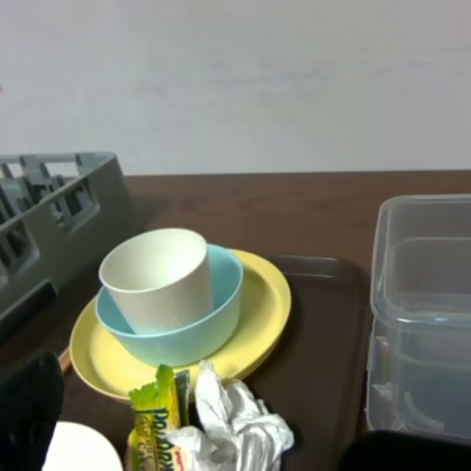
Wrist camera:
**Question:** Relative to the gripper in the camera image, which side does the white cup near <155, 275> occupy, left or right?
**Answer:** left

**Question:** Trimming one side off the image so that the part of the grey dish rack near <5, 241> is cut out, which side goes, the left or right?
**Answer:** left

